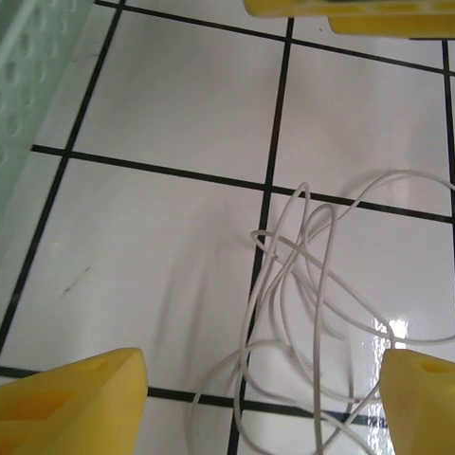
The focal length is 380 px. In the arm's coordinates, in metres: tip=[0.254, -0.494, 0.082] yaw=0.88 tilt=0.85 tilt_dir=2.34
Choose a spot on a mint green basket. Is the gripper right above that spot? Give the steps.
Mint green basket: pixel (14, 43)
Spot straight below the gripper: (241, 372)
Gap right in the picture ≈ -0.096 m
Gap up in the picture ≈ 0.119 m
Picture right, in the arm's axes = (cos(yaw), sin(yaw)) = (cos(0.88), sin(0.88)) = (0.637, 0.771)
Picture up, in the arm's axes = (-sin(yaw), cos(yaw)) = (-0.771, 0.637)
Move = gap right · picture right + gap up · picture up = -0.096 · (0.637, 0.771) + 0.119 · (-0.771, 0.637) = (-0.153, 0.002) m
Goal = tip + move = (0.254, -0.494) + (-0.153, 0.002) = (0.101, -0.492) m
Distance to move = √((-0.153)² + 0.002²) = 0.153 m
Lined up (within 0.02 m)? 0.153 ≥ 0.02, so no
